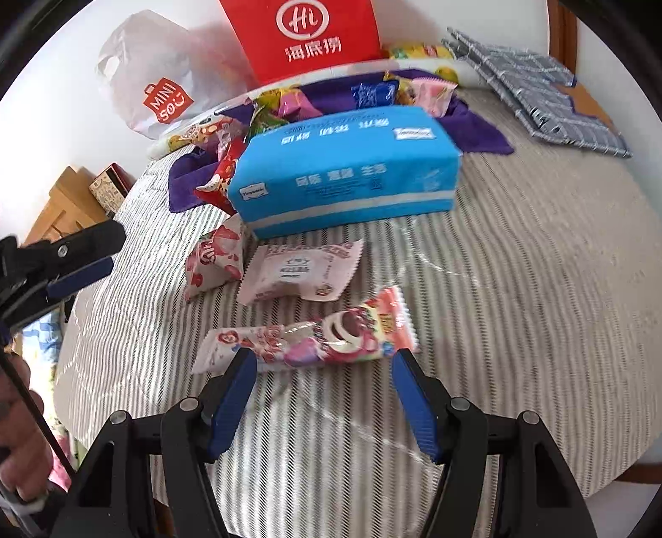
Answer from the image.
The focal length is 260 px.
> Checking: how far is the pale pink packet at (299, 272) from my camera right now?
15.5 cm
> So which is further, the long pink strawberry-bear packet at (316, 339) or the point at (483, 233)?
The point at (483, 233)
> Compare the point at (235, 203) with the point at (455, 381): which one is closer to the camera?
The point at (455, 381)
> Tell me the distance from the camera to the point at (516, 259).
14.8 cm
